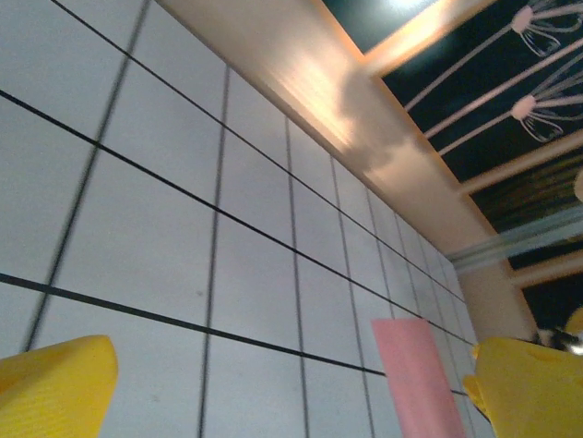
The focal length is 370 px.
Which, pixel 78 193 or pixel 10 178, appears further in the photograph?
pixel 78 193

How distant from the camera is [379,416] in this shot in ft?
1.180

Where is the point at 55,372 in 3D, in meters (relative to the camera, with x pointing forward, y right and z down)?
(0.072, -0.047, 0.031)

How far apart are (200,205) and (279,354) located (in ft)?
0.434

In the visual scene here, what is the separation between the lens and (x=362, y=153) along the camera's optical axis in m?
0.583

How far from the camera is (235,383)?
9.53 inches

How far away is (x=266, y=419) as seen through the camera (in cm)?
24.9

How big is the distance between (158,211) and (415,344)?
1.333 feet

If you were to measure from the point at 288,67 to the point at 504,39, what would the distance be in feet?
0.886

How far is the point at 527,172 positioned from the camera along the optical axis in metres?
0.666

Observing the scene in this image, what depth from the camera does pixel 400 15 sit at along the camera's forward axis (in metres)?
0.419

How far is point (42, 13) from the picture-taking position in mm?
243

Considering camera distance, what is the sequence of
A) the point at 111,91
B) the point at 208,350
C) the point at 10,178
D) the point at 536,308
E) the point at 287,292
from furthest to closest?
the point at 536,308
the point at 287,292
the point at 111,91
the point at 208,350
the point at 10,178

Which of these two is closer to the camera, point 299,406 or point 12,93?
point 12,93

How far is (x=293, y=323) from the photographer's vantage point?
31.5cm

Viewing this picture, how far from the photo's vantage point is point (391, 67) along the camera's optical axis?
47.3 cm

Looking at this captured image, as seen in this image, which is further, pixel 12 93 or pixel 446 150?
pixel 446 150

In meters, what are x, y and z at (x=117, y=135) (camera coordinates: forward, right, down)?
(0.250, -0.120, -0.058)

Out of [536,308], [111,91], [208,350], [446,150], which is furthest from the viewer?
[536,308]

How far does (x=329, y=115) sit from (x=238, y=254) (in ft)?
0.967

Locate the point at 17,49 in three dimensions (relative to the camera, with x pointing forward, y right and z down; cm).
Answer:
(21.8, -16.5, -10.2)

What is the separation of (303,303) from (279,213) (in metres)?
0.091

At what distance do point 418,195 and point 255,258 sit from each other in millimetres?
467
